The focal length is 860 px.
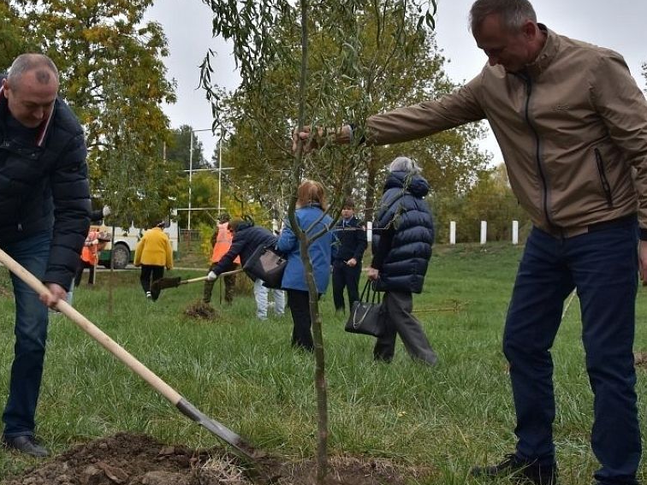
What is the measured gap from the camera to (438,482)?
3.46 metres

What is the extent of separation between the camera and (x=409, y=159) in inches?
232

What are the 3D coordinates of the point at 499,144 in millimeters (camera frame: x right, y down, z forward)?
(763, -426, 3791)

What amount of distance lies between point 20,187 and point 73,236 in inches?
14.6

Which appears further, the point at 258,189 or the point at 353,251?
the point at 353,251

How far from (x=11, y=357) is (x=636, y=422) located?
178 inches

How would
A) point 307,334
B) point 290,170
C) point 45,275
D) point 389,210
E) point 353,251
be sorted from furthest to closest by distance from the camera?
point 353,251 → point 307,334 → point 389,210 → point 45,275 → point 290,170

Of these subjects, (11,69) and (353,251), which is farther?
(353,251)

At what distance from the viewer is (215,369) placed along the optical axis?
612 centimetres

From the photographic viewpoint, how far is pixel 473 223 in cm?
4876

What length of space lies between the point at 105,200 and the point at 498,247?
76.0 ft

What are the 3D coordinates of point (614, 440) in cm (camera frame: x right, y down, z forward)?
(113, 77, 346)

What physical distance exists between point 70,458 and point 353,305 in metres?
4.03

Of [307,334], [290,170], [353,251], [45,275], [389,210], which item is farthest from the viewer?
[353,251]

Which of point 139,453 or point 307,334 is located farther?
point 307,334

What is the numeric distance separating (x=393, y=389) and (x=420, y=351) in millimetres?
1493

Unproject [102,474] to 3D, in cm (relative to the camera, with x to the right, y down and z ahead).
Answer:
(-96, 101, 370)

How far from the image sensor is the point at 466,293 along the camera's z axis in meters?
19.8

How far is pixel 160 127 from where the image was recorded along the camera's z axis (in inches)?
842

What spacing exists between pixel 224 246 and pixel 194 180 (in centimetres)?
2003

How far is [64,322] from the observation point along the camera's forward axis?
8979mm

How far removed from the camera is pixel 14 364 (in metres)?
4.40

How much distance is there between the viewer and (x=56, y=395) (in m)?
5.32
